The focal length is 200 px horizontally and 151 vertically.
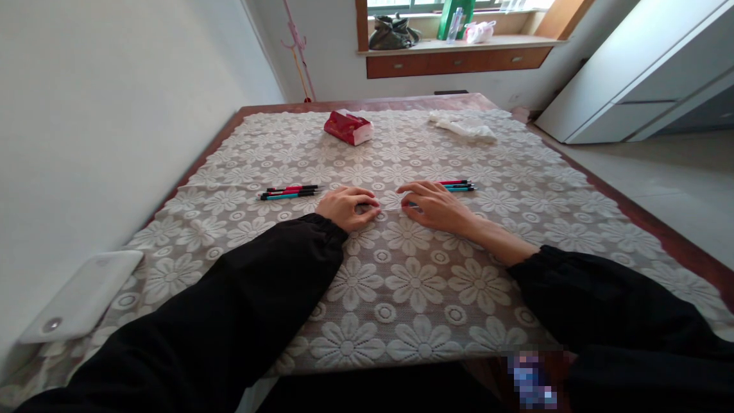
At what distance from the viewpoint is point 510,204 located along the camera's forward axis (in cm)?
40.2

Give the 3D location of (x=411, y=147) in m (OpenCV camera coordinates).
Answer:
(0.123, -0.214, 0.533)

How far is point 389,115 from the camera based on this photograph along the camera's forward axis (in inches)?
26.14

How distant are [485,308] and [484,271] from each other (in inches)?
2.56

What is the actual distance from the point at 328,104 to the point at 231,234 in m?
0.725

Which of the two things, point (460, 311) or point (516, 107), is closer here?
point (460, 311)

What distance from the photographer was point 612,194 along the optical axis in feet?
1.350

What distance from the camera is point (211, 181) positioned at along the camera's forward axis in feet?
1.563

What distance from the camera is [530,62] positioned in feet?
4.408

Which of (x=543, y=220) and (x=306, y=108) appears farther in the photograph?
(x=306, y=108)

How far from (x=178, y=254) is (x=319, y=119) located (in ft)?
2.010

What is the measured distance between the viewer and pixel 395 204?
413mm

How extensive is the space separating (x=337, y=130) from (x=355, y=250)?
43.2 cm

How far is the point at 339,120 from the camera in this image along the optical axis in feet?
1.768

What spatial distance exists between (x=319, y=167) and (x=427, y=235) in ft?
1.089

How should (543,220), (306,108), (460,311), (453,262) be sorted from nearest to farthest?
(460,311) → (453,262) → (543,220) → (306,108)

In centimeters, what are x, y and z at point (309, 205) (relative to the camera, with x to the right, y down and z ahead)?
(-12.2, -0.5, 42.1)

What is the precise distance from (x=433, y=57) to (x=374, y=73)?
454 mm

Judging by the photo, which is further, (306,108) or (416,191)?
(306,108)

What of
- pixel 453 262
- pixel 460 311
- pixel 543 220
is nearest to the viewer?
pixel 460 311

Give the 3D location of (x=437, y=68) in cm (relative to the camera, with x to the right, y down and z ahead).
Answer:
(54.7, -141.2, 144.4)

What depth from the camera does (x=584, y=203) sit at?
39.7cm

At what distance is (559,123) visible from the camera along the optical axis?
153.2 centimetres
